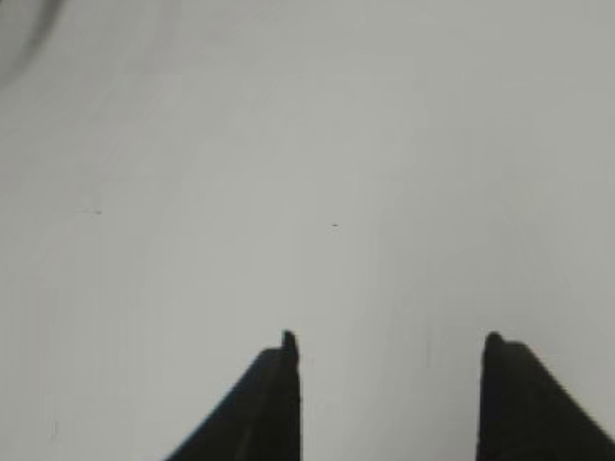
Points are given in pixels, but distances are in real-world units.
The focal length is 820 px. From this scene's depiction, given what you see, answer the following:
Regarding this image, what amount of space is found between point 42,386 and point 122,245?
75 millimetres

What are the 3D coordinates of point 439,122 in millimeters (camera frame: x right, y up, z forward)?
(70, 58, 432)

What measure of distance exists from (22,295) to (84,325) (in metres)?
0.03

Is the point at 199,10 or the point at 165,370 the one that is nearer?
the point at 165,370

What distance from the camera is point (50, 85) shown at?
1.522 ft

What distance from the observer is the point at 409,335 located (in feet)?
1.19

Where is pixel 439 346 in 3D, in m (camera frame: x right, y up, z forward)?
(0.058, -0.052, 0.359)

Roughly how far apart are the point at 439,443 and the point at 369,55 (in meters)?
0.23

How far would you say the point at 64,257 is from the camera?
0.40m

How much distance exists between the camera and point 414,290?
0.38 meters

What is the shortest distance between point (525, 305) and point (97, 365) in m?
0.19

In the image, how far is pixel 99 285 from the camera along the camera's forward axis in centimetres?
39.0

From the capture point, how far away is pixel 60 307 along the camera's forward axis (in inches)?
15.14

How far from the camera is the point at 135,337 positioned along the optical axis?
37.3cm

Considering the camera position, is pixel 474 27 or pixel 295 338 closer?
pixel 295 338

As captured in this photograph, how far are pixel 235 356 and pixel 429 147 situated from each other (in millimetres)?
149

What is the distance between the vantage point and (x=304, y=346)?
364mm

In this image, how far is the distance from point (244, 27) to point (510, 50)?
0.15 metres

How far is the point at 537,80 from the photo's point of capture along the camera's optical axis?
17.45 inches

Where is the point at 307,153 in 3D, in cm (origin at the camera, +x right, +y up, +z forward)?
(0.0, 4.0, 42.6)
